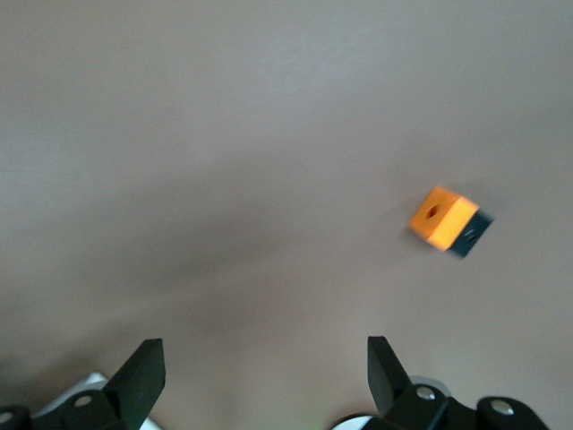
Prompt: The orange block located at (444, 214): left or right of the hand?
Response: right

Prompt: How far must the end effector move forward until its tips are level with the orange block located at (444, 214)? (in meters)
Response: 0.323 m

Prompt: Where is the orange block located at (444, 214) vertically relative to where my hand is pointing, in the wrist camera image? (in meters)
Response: up by 0.025 m

